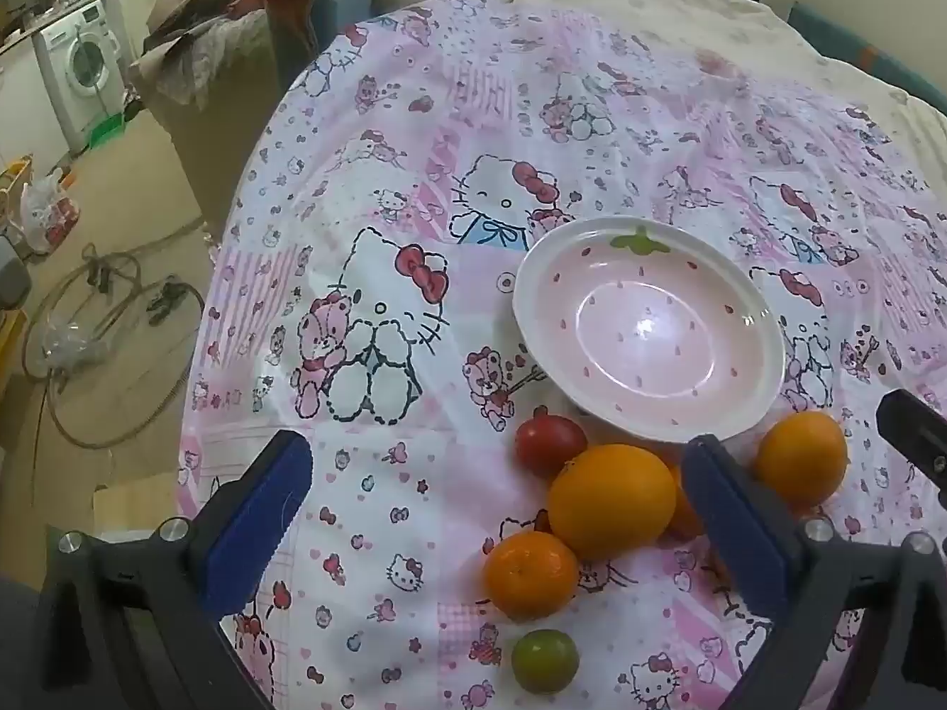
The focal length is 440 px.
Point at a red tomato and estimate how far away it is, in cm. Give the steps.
Position in the image: (548, 442)
Edge pixels: (520, 466), (571, 420)
Size in pixels = sqrt((571 - 520)^2 + (466 - 420)^2) = 69 px
Real size: about 3.7 cm
Distance = focal length * real size / size in pixels = 440 * 3.7 / 69 = 23.6 cm
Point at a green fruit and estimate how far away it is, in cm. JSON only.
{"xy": [545, 659], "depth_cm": 14.2}
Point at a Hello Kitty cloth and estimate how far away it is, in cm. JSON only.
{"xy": [421, 254], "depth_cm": 30.3}
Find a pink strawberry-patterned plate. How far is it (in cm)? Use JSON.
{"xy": [648, 329], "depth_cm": 30.4}
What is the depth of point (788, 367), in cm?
28.0
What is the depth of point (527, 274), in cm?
29.8
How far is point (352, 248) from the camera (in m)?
0.287
